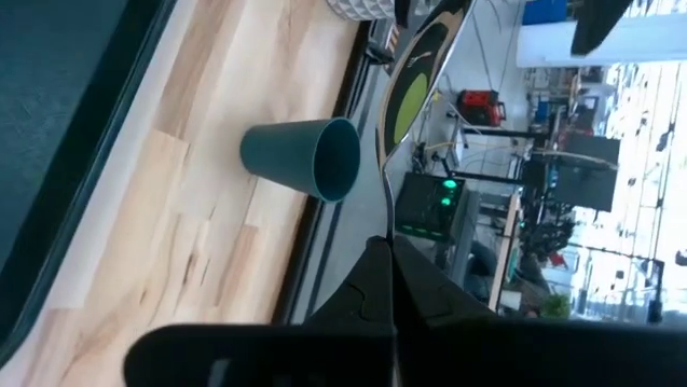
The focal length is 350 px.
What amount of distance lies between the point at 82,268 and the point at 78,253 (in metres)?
0.012

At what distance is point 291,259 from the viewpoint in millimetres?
466

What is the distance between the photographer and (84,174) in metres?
0.232

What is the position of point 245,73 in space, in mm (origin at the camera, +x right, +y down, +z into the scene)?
(-99, -121, 354)

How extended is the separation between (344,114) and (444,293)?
44.5 centimetres

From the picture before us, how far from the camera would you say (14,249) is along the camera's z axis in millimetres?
220

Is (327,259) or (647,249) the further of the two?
(647,249)

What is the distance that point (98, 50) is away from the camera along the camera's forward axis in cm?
24.0

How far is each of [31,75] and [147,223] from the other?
12.8 cm

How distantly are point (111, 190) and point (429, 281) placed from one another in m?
0.272

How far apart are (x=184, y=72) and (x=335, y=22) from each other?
247mm

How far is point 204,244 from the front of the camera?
13.56 inches

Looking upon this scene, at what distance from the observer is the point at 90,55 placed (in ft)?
0.776

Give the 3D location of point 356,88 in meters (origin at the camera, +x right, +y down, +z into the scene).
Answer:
(0.019, -0.152, 0.509)

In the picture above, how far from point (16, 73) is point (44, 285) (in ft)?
0.426

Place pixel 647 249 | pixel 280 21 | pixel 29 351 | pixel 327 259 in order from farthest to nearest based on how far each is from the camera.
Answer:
1. pixel 647 249
2. pixel 327 259
3. pixel 280 21
4. pixel 29 351

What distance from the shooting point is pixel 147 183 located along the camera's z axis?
0.287 metres

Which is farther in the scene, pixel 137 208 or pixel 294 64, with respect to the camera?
pixel 294 64

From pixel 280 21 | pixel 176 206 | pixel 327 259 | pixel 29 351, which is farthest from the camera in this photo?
pixel 327 259

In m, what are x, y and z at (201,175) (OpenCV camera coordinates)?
(-0.134, -0.017, 0.329)

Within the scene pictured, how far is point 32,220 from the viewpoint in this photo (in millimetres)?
224

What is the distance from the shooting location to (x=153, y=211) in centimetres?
29.5

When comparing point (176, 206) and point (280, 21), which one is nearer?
point (176, 206)
